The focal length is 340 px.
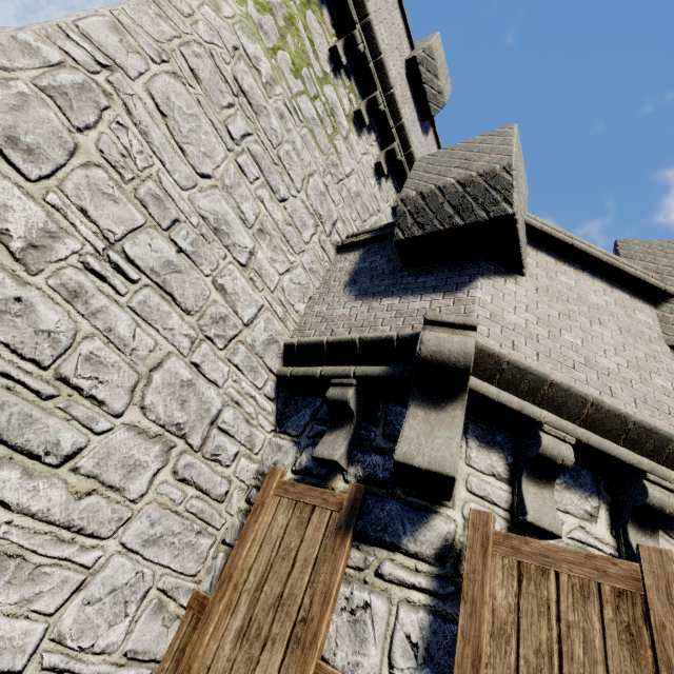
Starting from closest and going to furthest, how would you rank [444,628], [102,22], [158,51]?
[444,628]
[102,22]
[158,51]

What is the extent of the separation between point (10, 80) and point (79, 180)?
0.70 metres

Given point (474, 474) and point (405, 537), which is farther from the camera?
point (474, 474)

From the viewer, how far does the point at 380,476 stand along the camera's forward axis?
10.2 feet

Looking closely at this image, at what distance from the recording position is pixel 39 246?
237cm

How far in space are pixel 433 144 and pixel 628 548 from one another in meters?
9.48

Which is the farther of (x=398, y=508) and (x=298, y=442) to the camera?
(x=298, y=442)

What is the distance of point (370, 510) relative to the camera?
2.95m

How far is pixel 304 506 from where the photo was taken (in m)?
3.24

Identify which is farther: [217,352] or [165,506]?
[217,352]

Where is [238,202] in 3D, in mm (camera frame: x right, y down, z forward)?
(-1135, -1548, 3885)

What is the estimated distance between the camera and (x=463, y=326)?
10.0ft

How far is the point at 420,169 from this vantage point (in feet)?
15.3

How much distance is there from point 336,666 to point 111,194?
3.94 m

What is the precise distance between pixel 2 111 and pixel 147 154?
0.96 meters

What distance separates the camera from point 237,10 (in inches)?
162

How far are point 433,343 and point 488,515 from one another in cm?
137

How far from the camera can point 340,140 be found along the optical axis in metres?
5.87

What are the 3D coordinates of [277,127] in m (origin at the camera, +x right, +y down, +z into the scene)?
(-0.80, -2.81, 4.52)

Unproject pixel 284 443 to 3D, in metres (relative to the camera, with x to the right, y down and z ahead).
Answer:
(-0.61, 1.25, 3.93)

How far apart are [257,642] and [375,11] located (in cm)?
963

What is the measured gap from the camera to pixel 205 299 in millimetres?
3449

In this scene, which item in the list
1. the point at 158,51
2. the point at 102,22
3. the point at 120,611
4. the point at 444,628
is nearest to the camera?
the point at 444,628
